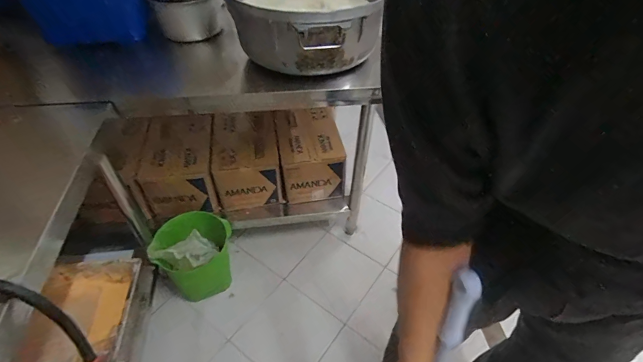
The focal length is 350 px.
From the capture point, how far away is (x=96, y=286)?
1163 millimetres

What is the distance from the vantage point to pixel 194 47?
3.888ft

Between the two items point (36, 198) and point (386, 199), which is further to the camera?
point (386, 199)

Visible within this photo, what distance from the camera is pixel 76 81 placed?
50.61 inches

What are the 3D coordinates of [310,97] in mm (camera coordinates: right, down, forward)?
(-31, -242, 1018)

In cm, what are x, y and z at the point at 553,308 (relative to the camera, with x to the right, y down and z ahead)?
(31.5, 17.3, 47.9)

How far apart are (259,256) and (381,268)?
0.524 meters

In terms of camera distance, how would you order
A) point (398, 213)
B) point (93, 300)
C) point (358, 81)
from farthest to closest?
point (398, 213)
point (93, 300)
point (358, 81)

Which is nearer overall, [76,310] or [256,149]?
[76,310]

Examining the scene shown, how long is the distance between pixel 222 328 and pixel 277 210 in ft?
1.610

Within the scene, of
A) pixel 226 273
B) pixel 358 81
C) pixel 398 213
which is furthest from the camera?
pixel 398 213

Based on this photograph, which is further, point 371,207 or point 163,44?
point 371,207

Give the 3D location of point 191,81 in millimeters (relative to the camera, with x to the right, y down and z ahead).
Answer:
(-454, -349, 1234)

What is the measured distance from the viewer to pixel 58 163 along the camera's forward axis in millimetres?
1279

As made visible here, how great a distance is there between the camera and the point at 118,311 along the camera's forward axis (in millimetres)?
1144

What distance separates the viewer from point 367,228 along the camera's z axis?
1618 mm

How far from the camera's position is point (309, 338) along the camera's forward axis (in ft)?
4.274

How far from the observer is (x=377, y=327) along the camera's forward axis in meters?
1.307

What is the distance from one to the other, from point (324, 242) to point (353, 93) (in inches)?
29.69

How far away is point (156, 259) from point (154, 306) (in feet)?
0.709

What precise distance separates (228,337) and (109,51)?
1113 millimetres

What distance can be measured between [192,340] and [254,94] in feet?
2.902

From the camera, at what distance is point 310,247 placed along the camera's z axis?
1563 mm
